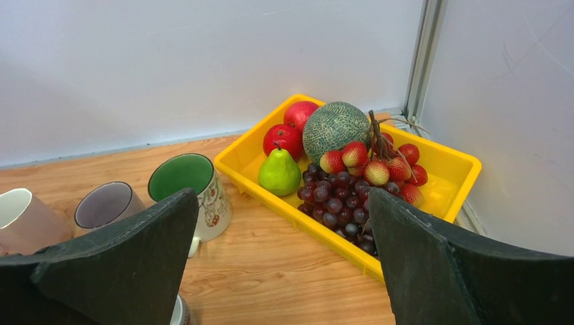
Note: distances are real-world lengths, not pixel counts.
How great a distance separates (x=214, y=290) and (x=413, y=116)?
53.9 centimetres

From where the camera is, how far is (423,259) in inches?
3.58

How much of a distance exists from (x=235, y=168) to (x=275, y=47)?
246mm

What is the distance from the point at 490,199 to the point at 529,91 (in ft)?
0.567

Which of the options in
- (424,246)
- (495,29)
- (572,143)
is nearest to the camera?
(424,246)

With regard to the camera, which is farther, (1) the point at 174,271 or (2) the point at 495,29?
(2) the point at 495,29

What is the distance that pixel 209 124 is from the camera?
67.3cm

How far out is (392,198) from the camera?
0.123 meters

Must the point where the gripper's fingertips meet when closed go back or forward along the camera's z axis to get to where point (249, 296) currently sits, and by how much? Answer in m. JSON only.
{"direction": "forward", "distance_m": 0.258}

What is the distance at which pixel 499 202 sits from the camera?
1.383 feet

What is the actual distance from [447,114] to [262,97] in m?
0.368

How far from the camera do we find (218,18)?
516 millimetres

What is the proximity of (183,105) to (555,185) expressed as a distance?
24.76 inches

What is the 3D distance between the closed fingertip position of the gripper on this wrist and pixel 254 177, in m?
0.410

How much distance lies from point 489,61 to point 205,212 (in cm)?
46.0

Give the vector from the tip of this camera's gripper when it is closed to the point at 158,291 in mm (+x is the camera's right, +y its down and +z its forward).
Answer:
(-40, 29, -45)

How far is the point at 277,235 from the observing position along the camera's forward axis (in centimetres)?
46.8

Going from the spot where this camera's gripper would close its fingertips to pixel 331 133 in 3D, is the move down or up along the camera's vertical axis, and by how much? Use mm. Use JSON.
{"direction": "up", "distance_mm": 62}

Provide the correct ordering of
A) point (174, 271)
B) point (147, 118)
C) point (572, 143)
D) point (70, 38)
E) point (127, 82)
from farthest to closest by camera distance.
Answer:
1. point (147, 118)
2. point (127, 82)
3. point (70, 38)
4. point (572, 143)
5. point (174, 271)

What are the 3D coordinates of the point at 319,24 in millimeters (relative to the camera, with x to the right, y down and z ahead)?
(65, -252, 537)

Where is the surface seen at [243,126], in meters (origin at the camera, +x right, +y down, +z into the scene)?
(-0.096, -0.080, 0.685)

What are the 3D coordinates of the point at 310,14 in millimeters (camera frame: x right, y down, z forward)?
(48, -264, 523)

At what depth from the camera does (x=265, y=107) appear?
0.653m

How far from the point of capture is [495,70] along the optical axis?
39.5 centimetres

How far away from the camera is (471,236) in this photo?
0.277ft

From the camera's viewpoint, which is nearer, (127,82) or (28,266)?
(28,266)

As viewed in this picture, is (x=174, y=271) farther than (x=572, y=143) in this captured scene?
No
